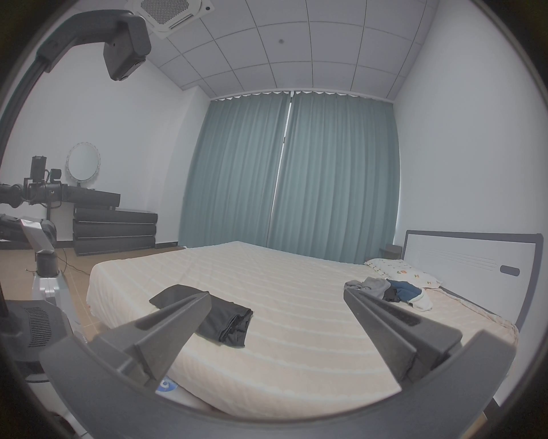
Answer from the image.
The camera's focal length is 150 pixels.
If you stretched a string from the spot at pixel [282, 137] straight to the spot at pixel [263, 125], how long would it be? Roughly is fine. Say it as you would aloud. forty-one centimetres
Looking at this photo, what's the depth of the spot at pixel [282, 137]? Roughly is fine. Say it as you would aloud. two hundred two centimetres
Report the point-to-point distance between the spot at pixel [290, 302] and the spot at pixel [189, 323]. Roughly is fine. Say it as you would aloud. sixty-one centimetres
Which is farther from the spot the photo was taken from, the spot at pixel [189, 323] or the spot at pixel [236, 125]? the spot at pixel [236, 125]
